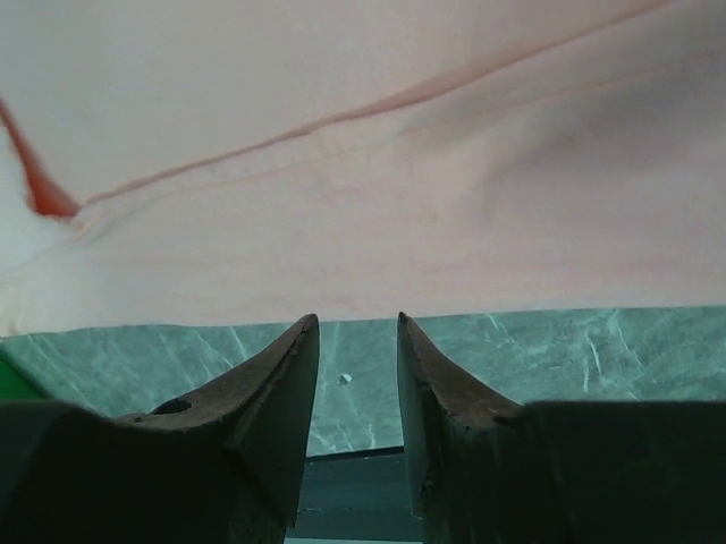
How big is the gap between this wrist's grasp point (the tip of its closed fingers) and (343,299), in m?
0.108

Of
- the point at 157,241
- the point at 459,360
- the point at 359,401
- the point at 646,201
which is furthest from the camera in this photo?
the point at 359,401

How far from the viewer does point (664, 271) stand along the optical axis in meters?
0.181

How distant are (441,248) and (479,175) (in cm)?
4.2

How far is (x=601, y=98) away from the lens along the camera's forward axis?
0.502 ft

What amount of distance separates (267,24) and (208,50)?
0.111 feet

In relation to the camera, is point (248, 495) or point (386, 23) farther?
point (386, 23)

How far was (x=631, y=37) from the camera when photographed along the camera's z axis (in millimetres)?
141

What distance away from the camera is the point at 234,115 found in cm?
20.9

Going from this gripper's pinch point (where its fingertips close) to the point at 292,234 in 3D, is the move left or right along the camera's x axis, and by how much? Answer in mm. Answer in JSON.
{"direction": "left", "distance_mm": 38}

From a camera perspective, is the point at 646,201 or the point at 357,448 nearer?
the point at 646,201

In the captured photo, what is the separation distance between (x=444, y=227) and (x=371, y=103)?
0.207ft

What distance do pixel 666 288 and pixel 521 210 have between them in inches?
2.72

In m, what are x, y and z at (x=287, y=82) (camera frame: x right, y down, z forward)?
(-0.036, -0.081, 0.190)

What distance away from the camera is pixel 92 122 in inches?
9.59

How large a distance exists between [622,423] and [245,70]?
7.98 inches

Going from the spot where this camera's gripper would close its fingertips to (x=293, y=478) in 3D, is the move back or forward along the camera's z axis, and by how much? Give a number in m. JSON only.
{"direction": "back", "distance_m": 0.040}

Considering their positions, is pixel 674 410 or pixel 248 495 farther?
pixel 248 495

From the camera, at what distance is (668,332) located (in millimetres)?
197

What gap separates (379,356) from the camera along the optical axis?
0.275 meters

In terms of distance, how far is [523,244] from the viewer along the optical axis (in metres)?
0.196

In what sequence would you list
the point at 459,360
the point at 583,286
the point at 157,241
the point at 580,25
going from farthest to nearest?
the point at 157,241 → the point at 459,360 → the point at 583,286 → the point at 580,25

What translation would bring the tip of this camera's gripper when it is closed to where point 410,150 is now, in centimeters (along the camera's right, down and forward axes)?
(2.1, -6.9, 4.0)

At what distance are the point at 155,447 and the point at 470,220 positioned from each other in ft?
0.564

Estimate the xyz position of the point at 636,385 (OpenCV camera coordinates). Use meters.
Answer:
(0.132, 0.058, 0.220)

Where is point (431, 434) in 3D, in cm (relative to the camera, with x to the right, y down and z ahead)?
(0.9, 2.6, 7.0)

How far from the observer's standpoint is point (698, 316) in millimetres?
188
